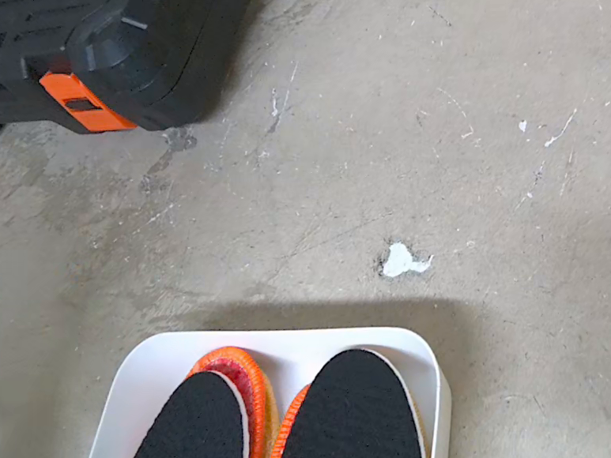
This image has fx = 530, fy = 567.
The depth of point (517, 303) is 26.9 cm.
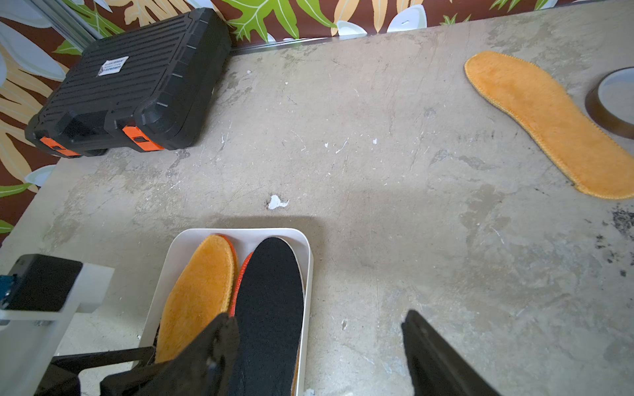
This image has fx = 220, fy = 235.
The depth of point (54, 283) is 14.1 cm.
